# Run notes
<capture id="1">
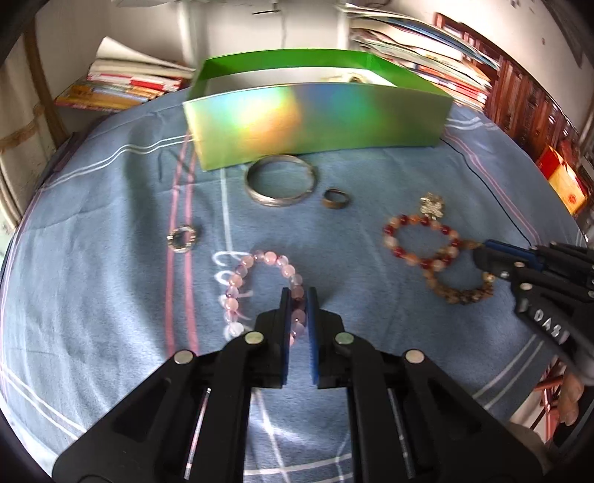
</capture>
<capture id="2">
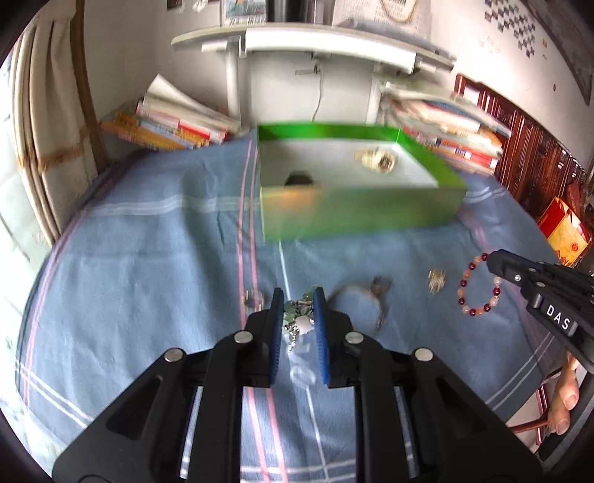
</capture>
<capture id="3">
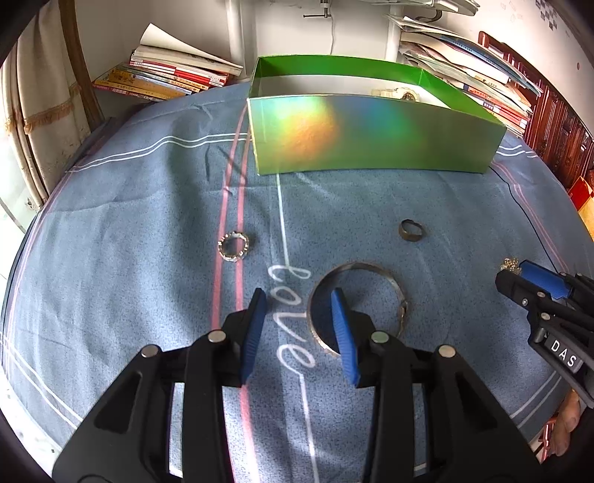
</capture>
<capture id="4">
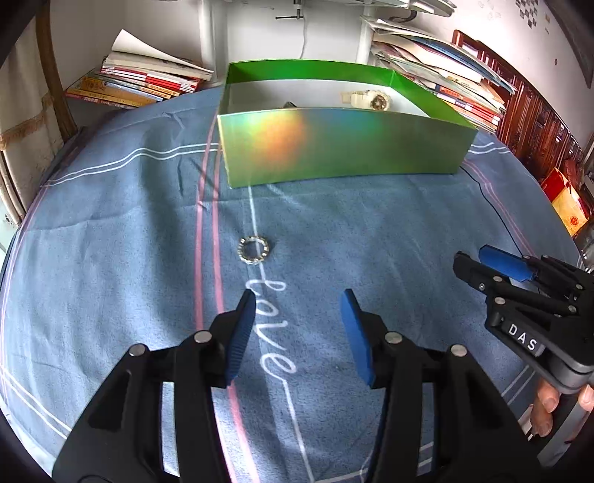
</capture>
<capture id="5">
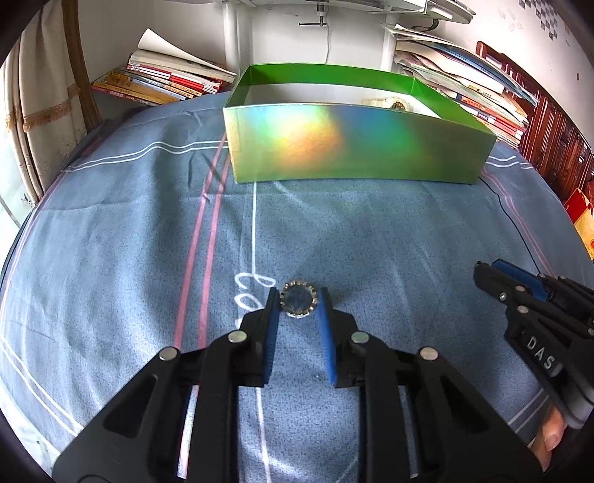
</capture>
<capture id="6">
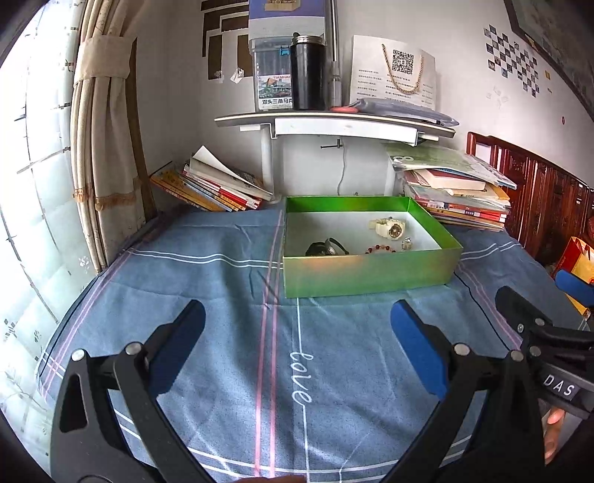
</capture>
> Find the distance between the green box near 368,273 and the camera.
The z-distance from the camera to the green box near 368,273 is 29.5 cm.
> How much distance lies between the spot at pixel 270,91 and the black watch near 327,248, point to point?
Taking depth into account, the spot at pixel 270,91 and the black watch near 327,248 are 35.1 cm apart.
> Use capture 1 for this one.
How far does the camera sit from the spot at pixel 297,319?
The spot at pixel 297,319 sits 12.2 cm from the camera.
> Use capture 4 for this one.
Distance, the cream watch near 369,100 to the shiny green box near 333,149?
distance from the cream watch near 369,100 to the shiny green box near 333,149 is roughly 17.8 cm
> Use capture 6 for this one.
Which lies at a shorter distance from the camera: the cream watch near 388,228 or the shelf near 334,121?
For the cream watch near 388,228 versus the shelf near 334,121, closer to the camera is the shelf.
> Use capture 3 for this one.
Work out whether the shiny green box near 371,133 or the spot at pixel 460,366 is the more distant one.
Of the shiny green box near 371,133 and the spot at pixel 460,366, the one farther from the camera is the shiny green box near 371,133.
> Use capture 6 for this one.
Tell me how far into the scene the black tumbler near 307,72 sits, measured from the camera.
The black tumbler near 307,72 sits 34.4 cm from the camera.
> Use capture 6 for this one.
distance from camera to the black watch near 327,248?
The camera is separated from the black watch near 327,248 by 36.7 cm.
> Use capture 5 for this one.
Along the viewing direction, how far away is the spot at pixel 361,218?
The range from the camera to the spot at pixel 361,218 is 17.4 cm.
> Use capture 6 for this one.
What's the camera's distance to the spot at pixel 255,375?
The spot at pixel 255,375 is at a depth of 21.2 cm.
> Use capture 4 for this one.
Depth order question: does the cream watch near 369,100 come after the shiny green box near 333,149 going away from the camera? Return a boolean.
True
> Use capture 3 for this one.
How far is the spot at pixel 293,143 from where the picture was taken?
Along the camera's viewing axis, the spot at pixel 293,143 is 17.1 cm out.
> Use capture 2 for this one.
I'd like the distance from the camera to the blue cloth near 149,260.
The range from the camera to the blue cloth near 149,260 is 23.3 cm.
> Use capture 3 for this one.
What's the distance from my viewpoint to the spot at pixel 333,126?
The camera sees the spot at pixel 333,126 at a depth of 16.0 cm.
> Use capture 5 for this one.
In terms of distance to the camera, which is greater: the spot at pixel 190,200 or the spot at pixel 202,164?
Between the spot at pixel 190,200 and the spot at pixel 202,164, the one lying at greater depth is the spot at pixel 202,164.
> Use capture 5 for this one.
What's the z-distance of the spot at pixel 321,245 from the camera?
Along the camera's viewing axis, the spot at pixel 321,245 is 15.8 cm out.
